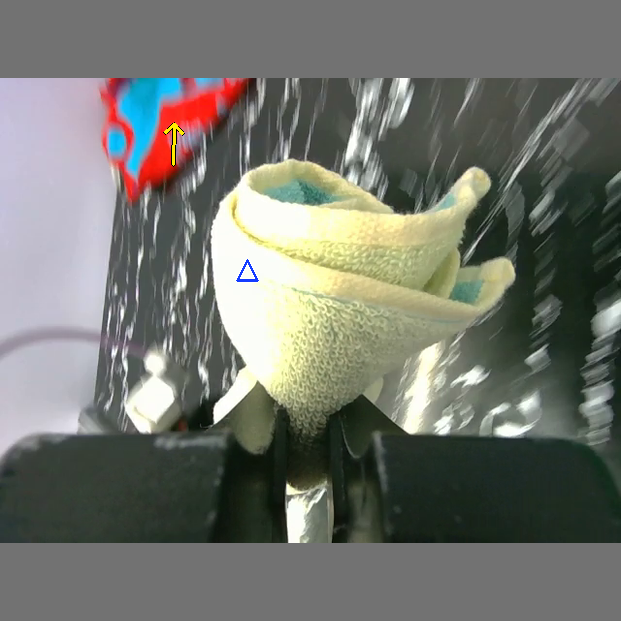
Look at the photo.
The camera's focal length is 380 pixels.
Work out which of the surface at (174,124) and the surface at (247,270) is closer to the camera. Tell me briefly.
The nearer one is the surface at (247,270).
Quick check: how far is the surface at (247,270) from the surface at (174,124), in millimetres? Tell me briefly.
Estimated: 546 mm.
